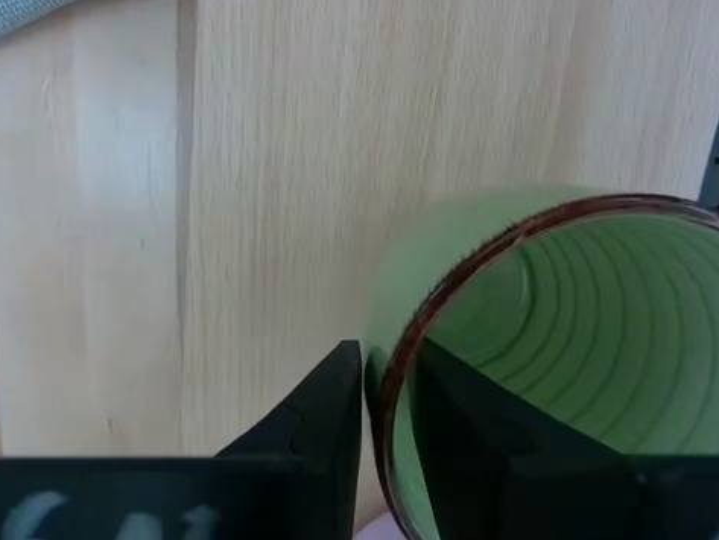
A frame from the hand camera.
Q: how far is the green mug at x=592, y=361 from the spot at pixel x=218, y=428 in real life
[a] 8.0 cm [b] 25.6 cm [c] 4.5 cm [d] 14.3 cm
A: [d]
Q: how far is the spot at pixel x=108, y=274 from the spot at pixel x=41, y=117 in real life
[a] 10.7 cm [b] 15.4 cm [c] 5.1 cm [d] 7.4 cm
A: [d]
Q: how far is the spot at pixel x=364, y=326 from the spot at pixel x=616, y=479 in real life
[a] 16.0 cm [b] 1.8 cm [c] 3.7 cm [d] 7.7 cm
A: [a]
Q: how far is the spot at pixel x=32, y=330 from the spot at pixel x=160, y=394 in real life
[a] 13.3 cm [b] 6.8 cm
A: [b]
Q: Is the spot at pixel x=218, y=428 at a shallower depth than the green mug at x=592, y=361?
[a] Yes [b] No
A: [b]
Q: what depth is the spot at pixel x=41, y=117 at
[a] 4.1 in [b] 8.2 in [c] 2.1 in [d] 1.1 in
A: [b]
